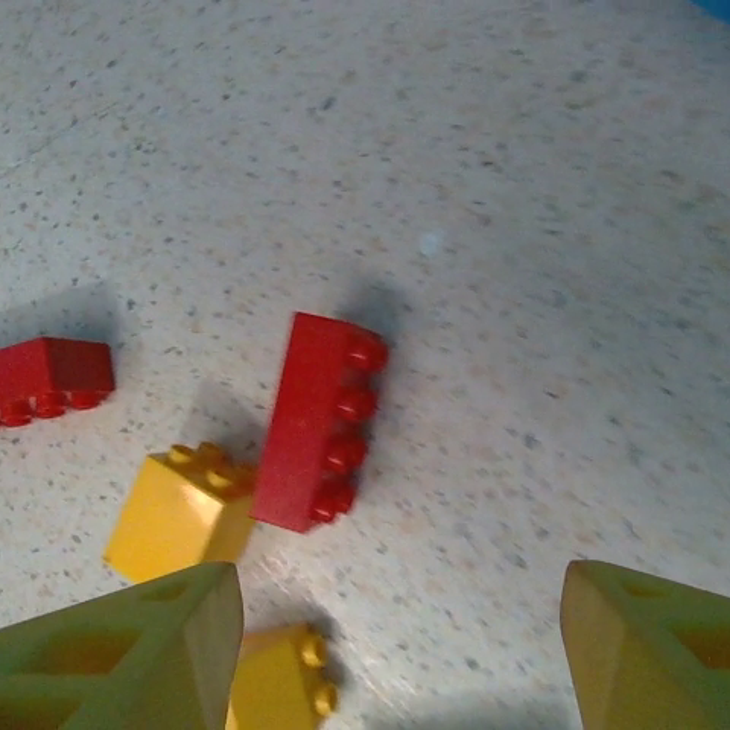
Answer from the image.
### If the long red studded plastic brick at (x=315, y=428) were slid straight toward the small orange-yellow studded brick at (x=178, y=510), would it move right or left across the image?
left

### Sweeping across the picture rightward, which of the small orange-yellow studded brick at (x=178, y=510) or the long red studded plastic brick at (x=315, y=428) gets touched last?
the long red studded plastic brick

